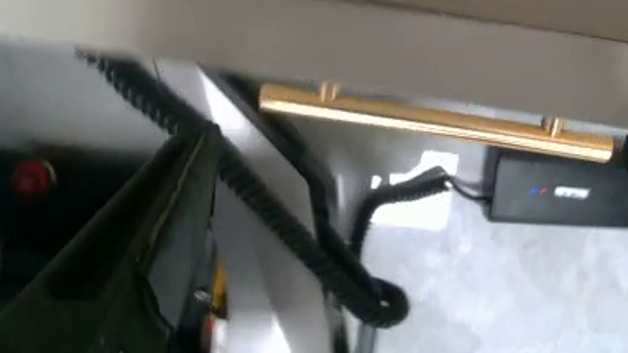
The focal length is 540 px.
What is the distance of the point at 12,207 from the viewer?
53.0 cm

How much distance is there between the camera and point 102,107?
48.3 cm

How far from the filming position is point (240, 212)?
1.606 feet

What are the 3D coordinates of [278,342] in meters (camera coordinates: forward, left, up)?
(0.531, 0.031, -0.158)

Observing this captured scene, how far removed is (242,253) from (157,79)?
0.554ft

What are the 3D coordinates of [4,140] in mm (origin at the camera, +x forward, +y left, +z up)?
(514, 270, 33)

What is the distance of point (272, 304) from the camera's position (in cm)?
52.2

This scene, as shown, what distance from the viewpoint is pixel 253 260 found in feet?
1.662

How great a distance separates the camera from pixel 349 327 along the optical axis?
1.804 ft

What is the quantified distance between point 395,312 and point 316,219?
0.123 m

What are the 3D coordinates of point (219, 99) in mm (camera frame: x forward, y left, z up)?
(466, 77, 66)

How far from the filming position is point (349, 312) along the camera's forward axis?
1.709 feet

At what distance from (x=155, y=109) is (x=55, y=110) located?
0.101 m

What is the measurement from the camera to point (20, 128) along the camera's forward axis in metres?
0.506

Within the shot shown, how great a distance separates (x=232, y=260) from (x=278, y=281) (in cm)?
4.7

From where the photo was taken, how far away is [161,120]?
17.97 inches
